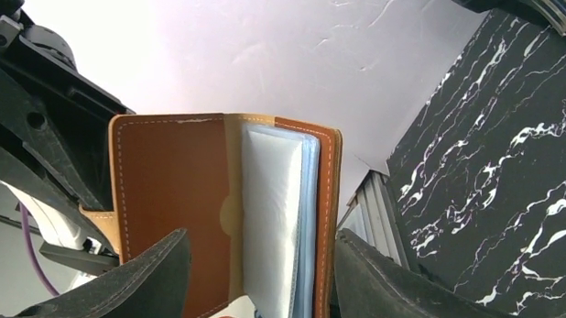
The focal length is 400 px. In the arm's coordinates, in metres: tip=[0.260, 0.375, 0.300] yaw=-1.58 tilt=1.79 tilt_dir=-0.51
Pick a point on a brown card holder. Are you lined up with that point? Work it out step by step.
Brown card holder: at (175, 151)
Spot straight below the gripper: (314, 258)
Offset right in the image: about 0.009 m (measured in the arm's xy plane; from this camera angle, the point appears left of the landing spot)
Offset up in the image: about 0.025 m
Image right, in the arm's axes = (cos(yaw), sin(yaw)) = (cos(-1.58), sin(-1.58)) = (-0.009, -1.000)
Image up, in the arm's axes = (-sin(yaw), cos(yaw)) = (1.000, -0.009)
Move = offset right * image right + offset up * image up = 0.009 * (-0.009, -1.000) + 0.025 * (1.000, -0.009) = (0.025, -0.009) m
Goal = tip + move = (0.260, 0.375) + (0.025, -0.009) = (0.285, 0.366) m
Distance to move = sqrt(0.025^2 + (-0.009)^2) = 0.027 m
Lined up (within 0.02 m)? 0.027 >= 0.02, so no
